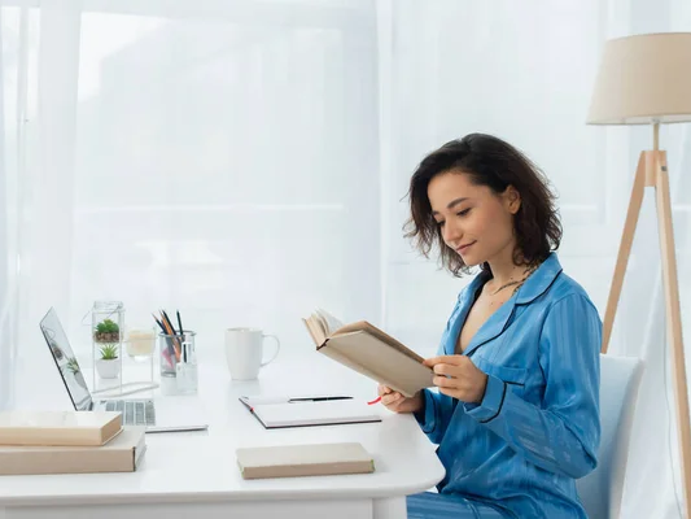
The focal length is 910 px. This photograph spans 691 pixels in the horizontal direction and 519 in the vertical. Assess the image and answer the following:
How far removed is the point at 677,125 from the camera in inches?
122

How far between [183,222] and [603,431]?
1597 mm

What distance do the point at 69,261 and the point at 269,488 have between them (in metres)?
1.75

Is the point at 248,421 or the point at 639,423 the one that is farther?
the point at 639,423

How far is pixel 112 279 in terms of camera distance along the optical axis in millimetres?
2810

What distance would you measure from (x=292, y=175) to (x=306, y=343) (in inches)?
21.4

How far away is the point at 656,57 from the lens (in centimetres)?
235

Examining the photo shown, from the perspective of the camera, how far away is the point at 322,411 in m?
1.60

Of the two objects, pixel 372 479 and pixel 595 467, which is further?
pixel 595 467

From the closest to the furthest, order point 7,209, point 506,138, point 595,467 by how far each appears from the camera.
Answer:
point 595,467, point 7,209, point 506,138

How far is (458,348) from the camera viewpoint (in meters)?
1.76

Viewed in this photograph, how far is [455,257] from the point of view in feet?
6.04

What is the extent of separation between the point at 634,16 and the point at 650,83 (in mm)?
891

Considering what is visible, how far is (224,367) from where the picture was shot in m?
2.20

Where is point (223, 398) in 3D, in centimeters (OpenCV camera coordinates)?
(-24, 27, 177)

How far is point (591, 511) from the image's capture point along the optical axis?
1.67m

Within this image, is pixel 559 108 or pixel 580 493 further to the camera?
pixel 559 108

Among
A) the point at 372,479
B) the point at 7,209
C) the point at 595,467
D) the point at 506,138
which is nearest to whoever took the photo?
the point at 372,479

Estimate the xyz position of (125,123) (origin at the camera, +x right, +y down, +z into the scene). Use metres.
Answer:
(-0.68, -0.42, 2.79)

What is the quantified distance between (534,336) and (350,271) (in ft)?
4.92

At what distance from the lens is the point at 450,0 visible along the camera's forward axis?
2982 millimetres

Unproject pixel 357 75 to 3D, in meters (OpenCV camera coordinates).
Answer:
(0.04, -0.59, 2.94)

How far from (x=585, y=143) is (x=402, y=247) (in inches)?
29.7
